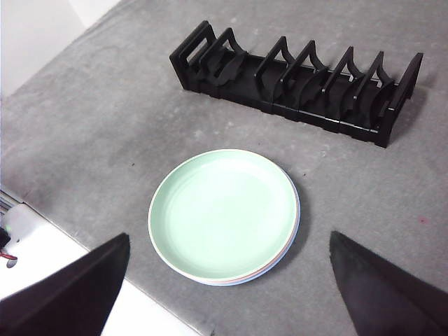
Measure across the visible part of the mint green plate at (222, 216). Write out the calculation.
Physical size ≈ 20.3 cm
Edges: (163, 259), (282, 171)
Apparent size = √((282 − 163)² + (259 − 171)²) = 148 px
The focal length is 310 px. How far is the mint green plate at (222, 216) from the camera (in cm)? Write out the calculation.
Depth = focal length × physical size ÷ apparent size = 310 × 20.3 ÷ 148 = 42.5 cm
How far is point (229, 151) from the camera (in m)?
0.488
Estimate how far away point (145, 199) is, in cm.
51.3
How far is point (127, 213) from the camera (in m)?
0.506
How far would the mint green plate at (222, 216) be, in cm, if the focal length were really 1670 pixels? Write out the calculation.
Depth = focal length × physical size ÷ apparent size = 1670 × 20.3 ÷ 148 = 229.1 cm
